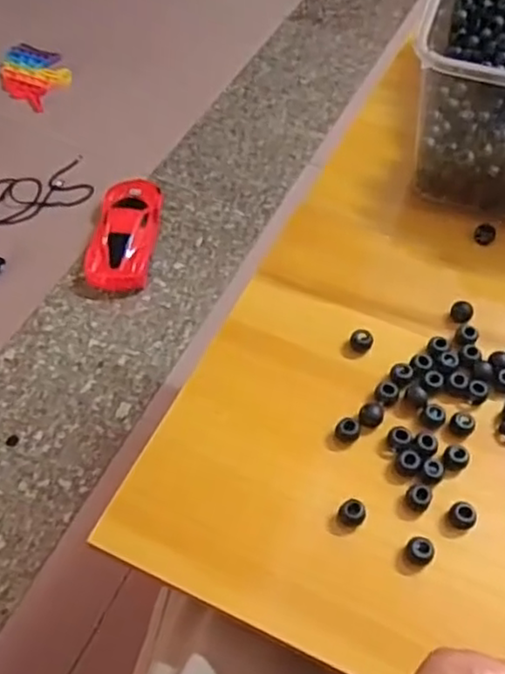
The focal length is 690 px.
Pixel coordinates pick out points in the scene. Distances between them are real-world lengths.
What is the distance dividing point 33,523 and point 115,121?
2.838ft

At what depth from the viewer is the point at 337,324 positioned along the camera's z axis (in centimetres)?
47.7

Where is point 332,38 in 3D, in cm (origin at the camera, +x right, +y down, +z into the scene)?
(18.6, -69.3, 157.2)

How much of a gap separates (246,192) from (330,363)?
33.87 inches

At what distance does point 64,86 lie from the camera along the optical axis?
4.794 ft

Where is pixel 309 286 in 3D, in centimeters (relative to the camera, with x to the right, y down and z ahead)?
(4.4, -3.9, 52.8)

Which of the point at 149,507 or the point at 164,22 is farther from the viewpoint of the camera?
the point at 164,22

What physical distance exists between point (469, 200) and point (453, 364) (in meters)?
0.15

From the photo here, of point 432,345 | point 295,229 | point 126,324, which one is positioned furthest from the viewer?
point 126,324

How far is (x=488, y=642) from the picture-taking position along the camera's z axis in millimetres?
372

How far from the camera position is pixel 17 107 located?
4.551 ft

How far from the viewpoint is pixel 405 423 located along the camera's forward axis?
1.432 ft

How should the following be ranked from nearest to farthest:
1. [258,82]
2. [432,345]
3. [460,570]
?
1. [460,570]
2. [432,345]
3. [258,82]

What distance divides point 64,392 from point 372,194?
626 mm

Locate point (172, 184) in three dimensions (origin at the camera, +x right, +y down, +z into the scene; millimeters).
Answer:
(-149, -286, 1283)

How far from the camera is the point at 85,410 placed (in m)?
1.01

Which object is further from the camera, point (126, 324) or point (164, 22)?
point (164, 22)

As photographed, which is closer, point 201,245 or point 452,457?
point 452,457

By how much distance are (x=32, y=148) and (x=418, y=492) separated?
119.6 cm

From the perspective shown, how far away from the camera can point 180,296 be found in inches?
44.80

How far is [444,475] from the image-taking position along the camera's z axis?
1.368 feet

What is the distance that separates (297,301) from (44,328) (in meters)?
0.71

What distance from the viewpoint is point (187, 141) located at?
1.36 meters
